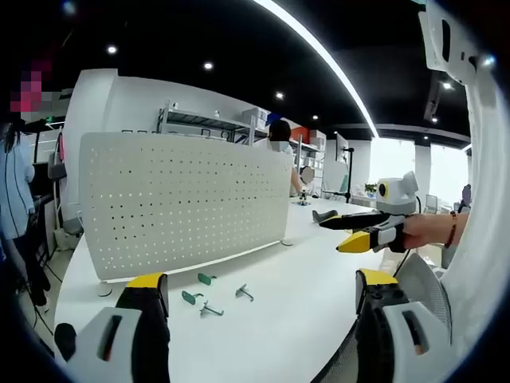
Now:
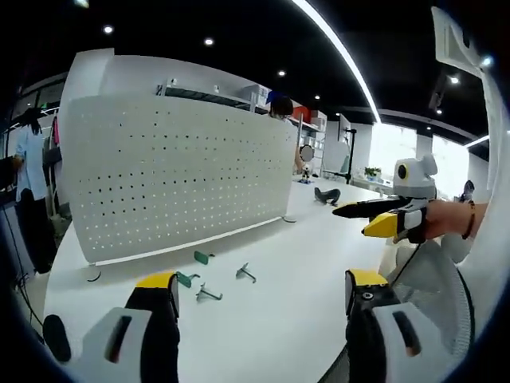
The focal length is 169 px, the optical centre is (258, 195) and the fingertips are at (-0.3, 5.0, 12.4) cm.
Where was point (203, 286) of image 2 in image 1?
[206, 303]
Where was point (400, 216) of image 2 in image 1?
[373, 234]
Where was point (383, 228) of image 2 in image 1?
[358, 245]
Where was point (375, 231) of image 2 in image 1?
[351, 247]
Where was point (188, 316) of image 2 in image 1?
[191, 329]
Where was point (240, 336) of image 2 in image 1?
[238, 346]
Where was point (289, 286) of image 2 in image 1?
[285, 304]
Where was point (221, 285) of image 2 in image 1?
[222, 303]
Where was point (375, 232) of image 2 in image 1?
[351, 248]
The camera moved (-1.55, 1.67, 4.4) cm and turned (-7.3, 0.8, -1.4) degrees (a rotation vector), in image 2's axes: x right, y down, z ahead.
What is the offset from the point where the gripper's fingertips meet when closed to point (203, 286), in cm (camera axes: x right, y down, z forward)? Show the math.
Same point in image 1: (206, 303)
Lens distortion: too large to triangulate
Estimated depth: about 28.3 cm
Right of the camera: about -10.8 cm
Down from the camera: about 17.7 cm
Offset = (right, down, depth) - fingertips = (-10.8, 17.7, 28.3) - (-0.3, 5.0, 12.4) = (-10.5, 12.7, 15.9) cm
Between the fingers? no
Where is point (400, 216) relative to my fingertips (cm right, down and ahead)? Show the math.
Same point in image 1: (373, 234)
Lens distortion: too large to triangulate
Estimated depth: about 14.9 cm
Right of the camera: about 17.0 cm
Down from the camera: about 2.6 cm
Offset = (right, down, depth) - fingertips = (17.0, 2.6, 14.9) - (-0.3, 5.0, 12.4) = (17.3, -2.4, 2.5) cm
Between the fingers? no
